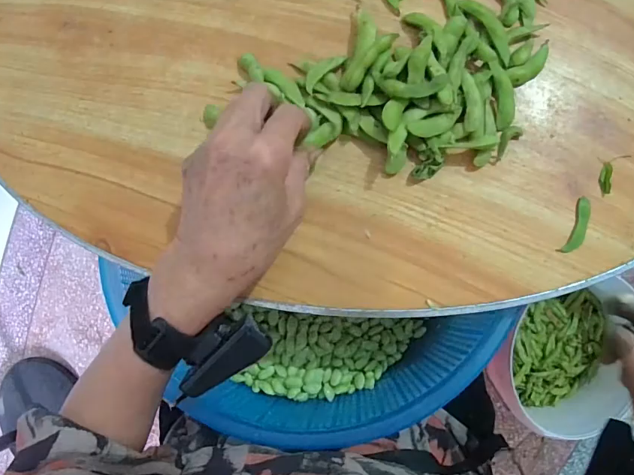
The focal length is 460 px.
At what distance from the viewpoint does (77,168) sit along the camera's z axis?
1.175 feet

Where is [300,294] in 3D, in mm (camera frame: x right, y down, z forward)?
(-12, 41, 336)

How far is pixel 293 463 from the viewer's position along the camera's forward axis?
0.311 m

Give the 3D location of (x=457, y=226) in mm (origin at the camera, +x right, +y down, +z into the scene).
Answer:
(104, -9, 332)

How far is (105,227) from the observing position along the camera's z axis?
0.351m

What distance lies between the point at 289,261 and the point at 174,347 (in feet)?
0.352

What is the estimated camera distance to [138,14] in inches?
14.58

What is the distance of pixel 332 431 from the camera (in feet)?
1.162

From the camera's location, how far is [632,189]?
1.057 feet

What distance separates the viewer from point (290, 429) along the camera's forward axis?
366mm

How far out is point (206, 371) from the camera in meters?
0.299

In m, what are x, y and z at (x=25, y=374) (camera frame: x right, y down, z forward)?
(-0.870, 0.382, 1.123)

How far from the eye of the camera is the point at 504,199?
0.329 metres

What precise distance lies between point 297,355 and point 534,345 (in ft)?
1.935
